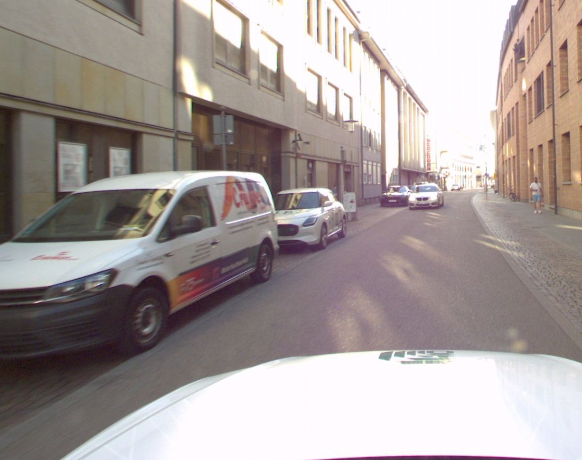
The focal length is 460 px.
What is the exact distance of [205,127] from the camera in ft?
47.6

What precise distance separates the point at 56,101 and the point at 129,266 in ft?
17.4

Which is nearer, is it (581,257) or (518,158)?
(581,257)

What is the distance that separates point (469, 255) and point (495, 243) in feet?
7.13

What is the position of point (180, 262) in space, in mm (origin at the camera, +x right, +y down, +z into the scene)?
(-1132, 323, 5642)

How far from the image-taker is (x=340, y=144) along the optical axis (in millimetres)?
26363

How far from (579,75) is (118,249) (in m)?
16.3

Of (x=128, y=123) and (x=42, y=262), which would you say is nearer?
(x=42, y=262)

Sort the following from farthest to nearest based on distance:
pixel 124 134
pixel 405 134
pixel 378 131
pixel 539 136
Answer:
pixel 405 134 > pixel 378 131 > pixel 539 136 > pixel 124 134

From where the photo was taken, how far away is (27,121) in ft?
27.6

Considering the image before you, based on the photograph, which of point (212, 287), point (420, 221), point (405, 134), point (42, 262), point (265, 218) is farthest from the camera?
point (405, 134)

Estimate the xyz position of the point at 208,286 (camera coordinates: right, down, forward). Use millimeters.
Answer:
(-928, 650, 6205)

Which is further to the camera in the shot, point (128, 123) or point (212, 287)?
point (128, 123)

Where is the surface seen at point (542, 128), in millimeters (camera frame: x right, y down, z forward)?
(13124, -5139, 21518)

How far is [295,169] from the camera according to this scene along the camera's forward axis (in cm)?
2026

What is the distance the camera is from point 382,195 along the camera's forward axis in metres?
37.4

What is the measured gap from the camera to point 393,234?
1288cm

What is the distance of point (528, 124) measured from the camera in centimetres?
2573

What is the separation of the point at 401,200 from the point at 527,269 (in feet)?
76.5

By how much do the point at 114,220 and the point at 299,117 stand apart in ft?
48.2

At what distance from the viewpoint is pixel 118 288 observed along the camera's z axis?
4.82 meters

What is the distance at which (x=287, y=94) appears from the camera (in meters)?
18.9

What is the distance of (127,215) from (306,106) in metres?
15.1
